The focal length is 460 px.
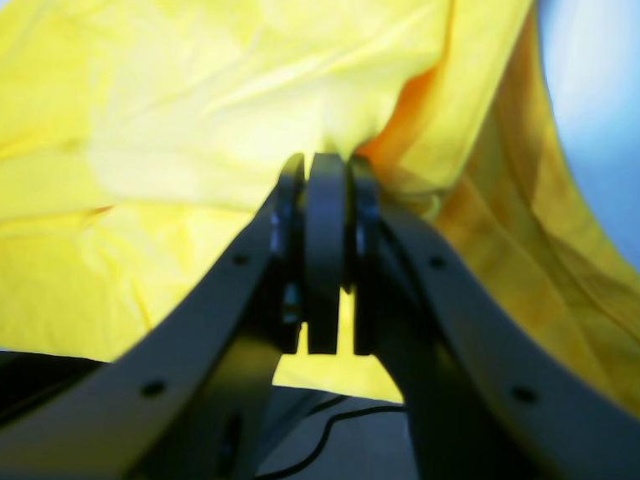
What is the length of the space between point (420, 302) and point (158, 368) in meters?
0.041

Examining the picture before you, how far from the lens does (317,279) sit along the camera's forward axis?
0.094 meters

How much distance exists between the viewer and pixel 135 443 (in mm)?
52

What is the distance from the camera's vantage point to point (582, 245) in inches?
6.19

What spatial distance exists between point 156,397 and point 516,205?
0.449 ft

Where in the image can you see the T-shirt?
(177, 94)

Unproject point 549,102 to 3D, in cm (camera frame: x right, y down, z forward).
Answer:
(8.0, -4.8, 15.4)

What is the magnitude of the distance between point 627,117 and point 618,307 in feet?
0.211

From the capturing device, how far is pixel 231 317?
0.238 feet

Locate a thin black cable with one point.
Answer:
[321, 446]

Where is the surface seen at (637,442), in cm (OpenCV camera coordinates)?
(3.6, 2.3, 5.1)

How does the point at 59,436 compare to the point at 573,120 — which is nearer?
the point at 59,436

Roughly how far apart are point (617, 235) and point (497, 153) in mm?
50

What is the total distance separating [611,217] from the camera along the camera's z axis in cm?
15.3

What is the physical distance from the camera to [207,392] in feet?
0.203

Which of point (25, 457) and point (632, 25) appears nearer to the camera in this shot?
point (25, 457)

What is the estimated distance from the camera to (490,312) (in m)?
0.072

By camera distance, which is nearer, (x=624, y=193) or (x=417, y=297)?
(x=417, y=297)

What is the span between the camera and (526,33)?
0.488ft
